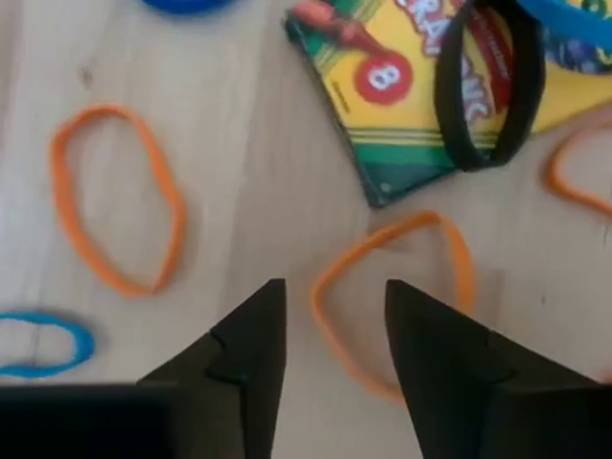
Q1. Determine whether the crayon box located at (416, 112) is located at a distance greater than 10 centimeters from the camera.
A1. Yes.

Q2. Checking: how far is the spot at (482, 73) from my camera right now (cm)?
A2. About 12.9 centimeters.

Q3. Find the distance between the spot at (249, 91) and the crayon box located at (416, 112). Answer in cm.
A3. About 5.8 centimeters.

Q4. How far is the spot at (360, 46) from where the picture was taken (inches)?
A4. About 5.2 inches.

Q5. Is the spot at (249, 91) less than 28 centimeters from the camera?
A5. Yes.

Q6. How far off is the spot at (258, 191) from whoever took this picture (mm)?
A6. About 145 millimeters.

